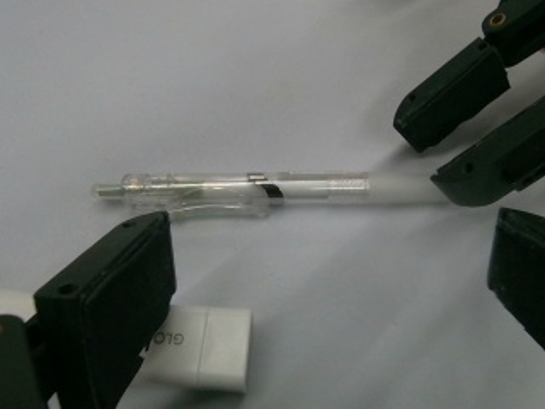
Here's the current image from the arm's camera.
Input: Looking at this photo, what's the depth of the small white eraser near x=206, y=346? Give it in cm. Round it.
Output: about 10 cm
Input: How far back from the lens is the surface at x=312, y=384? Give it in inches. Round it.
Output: about 4 in
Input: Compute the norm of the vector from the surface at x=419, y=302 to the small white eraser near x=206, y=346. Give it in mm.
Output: about 70 mm
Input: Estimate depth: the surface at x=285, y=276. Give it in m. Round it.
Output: about 0.12 m
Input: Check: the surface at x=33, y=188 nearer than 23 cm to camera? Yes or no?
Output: yes
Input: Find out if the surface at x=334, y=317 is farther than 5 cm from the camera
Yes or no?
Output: yes
